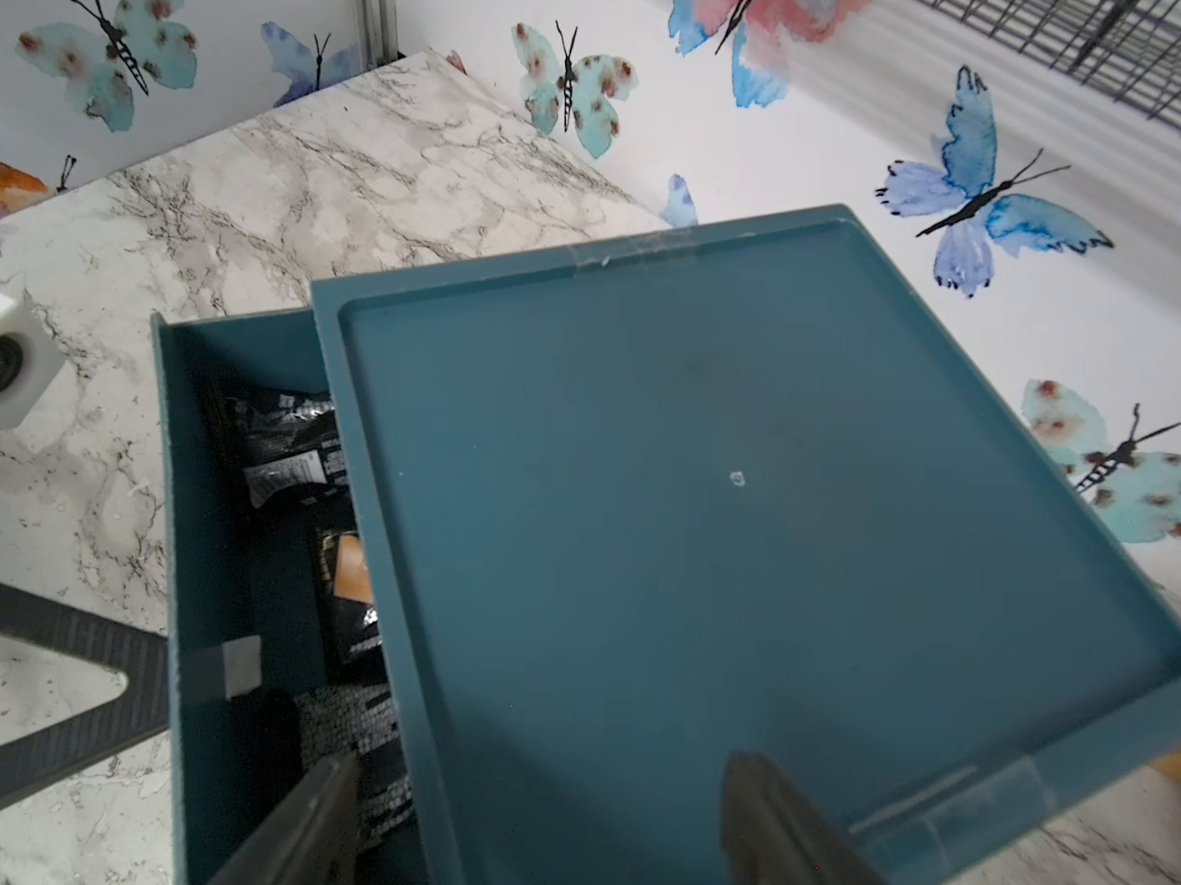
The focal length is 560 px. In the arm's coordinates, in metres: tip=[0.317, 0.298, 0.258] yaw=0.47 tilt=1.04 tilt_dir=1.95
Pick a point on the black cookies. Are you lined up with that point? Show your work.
Black cookies: at (285, 446)
Going straight down, the gripper lands at: (516, 804)
Offset right in the picture: about -0.078 m
Offset up in the picture: about 0.106 m
Picture right, in the arm's axes = (cos(yaw), sin(yaw)) = (cos(0.47), sin(0.47)) = (0.892, 0.453)
Picture up, in the arm's axes = (-sin(yaw), cos(yaw)) = (-0.453, 0.892)
Move = offset right * picture right + offset up * picture up = -0.078 * (0.892, 0.453) + 0.106 * (-0.453, 0.892) = (-0.118, 0.059) m
Target = tip + move = (0.317, 0.298) + (-0.118, 0.059) = (0.199, 0.357) m
Length of the move = sqrt((-0.118)^2 + 0.059^2) = 0.132 m
Lined up (within 0.02 m)? 0.132 >= 0.02, so no
